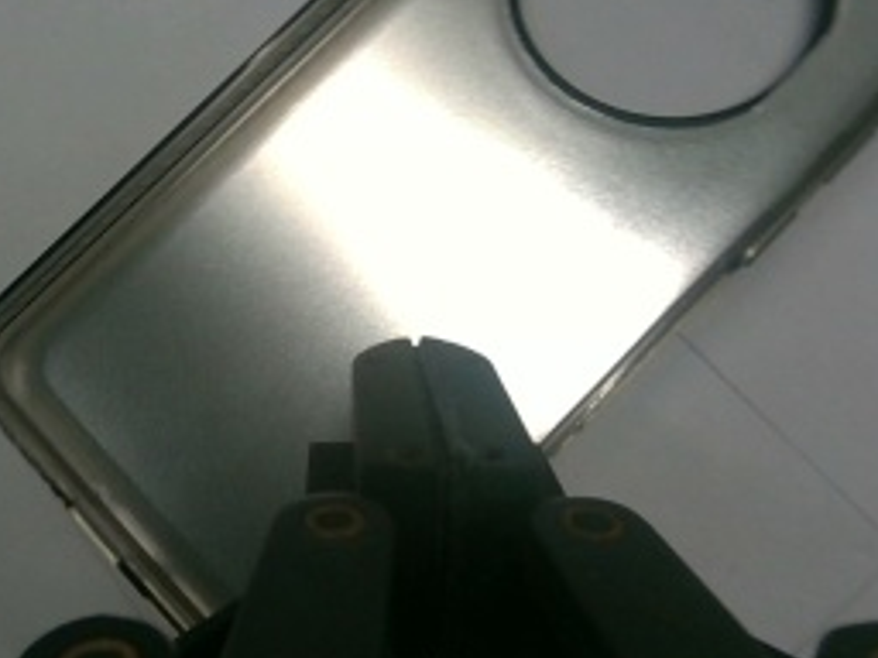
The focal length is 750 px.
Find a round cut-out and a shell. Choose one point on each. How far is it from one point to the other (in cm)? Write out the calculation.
Round cut-out: at (673, 22), depth ≈ 12.8 cm
Shell: at (430, 176), depth ≈ 12.7 cm
Offset in the image plane ≈ 5.0 cm
Depth offset = 12.8 − 12.7 = 0.1 cm
Total distance = √(offset in the image plane² + depth offset²) = √(5.0² + 0.1²) = 5.0 cm
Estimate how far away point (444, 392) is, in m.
0.089
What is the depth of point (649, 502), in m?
0.112
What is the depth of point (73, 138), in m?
0.136
